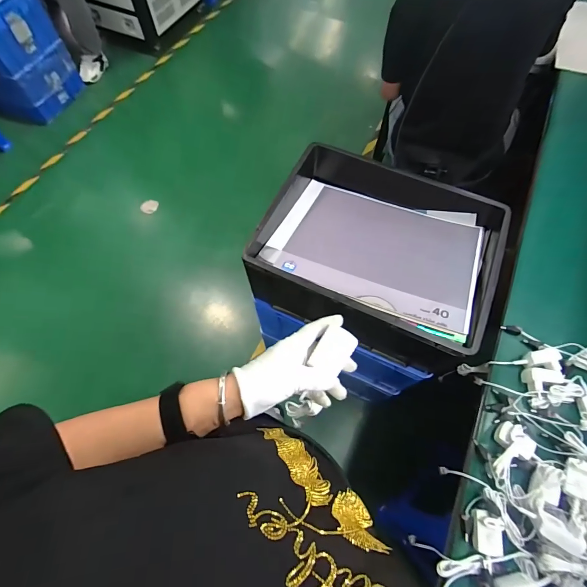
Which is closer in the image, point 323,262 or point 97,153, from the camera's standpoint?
point 323,262

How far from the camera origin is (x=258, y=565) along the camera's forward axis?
26.2cm

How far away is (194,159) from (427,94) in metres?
1.859

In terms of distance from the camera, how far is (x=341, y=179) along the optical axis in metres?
0.984

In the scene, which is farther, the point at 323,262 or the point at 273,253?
the point at 323,262

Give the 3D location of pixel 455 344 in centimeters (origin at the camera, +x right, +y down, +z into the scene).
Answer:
(32.0, 10.1, 66.2)

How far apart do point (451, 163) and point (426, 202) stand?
0.318 meters

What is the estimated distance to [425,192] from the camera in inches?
35.64

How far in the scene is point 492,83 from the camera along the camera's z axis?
0.990 m

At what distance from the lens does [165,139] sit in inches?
88.39

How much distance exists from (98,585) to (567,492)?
0.681 metres

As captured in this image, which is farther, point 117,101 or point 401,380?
point 117,101

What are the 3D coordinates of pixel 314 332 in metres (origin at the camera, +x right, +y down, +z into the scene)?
(0.026, 0.049, 0.411)

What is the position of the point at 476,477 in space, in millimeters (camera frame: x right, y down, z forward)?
(328, 331, 599)

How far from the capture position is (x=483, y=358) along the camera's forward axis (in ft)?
2.388

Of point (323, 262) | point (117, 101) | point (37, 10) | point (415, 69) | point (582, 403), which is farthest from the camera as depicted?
point (117, 101)

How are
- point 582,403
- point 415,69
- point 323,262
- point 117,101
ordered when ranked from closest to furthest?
1. point 582,403
2. point 323,262
3. point 415,69
4. point 117,101

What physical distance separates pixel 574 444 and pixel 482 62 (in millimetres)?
1008

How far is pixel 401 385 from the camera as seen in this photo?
1070 millimetres

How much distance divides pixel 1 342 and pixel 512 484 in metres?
2.283

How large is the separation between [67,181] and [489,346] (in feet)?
7.223

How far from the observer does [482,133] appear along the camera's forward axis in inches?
42.45

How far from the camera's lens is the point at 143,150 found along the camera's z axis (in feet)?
6.930
